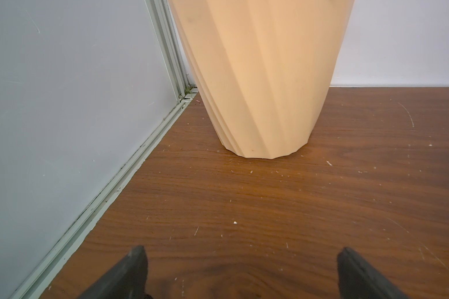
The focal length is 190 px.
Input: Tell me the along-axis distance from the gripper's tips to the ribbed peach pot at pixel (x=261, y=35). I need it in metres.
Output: Roughly 0.111 meters
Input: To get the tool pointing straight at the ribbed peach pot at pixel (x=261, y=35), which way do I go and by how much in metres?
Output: Right by 0.017 meters; up by 0.088 meters
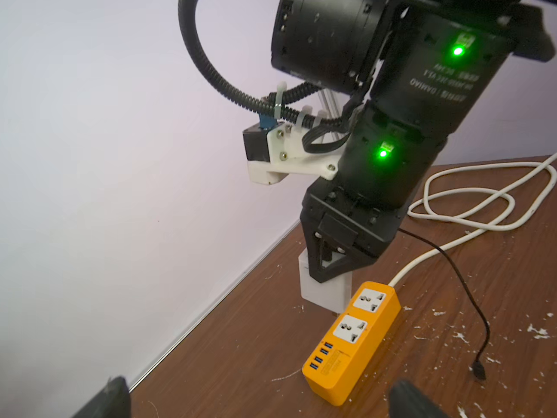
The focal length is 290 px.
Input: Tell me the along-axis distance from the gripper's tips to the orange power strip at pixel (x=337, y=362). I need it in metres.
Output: Roughly 0.169 meters
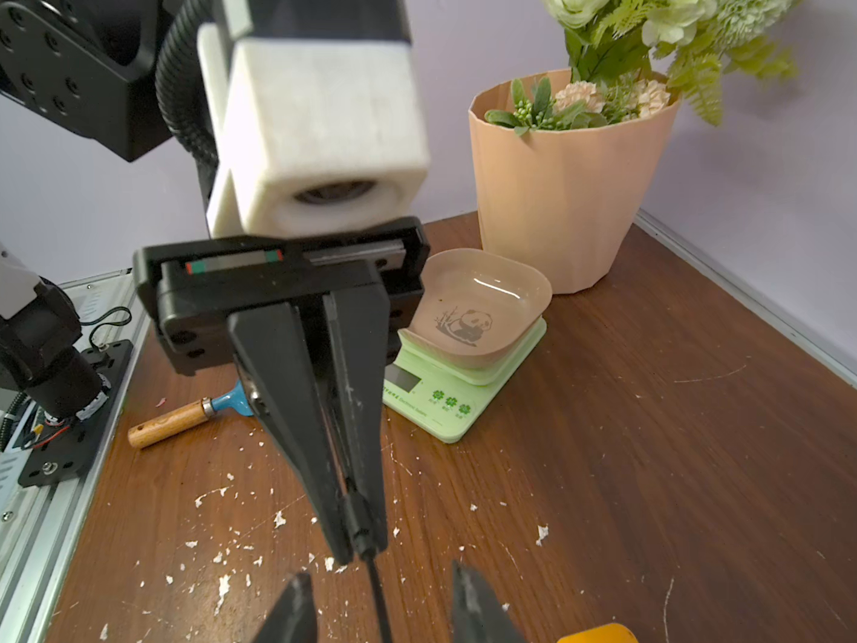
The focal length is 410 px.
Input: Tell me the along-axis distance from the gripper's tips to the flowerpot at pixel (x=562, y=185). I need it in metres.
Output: Roughly 0.355 meters
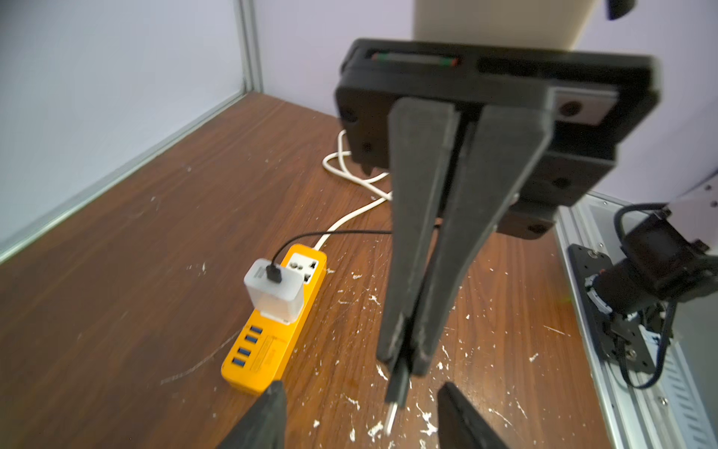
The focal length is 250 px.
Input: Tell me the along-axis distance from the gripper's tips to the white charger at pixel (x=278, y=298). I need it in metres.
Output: Roughly 0.121 meters
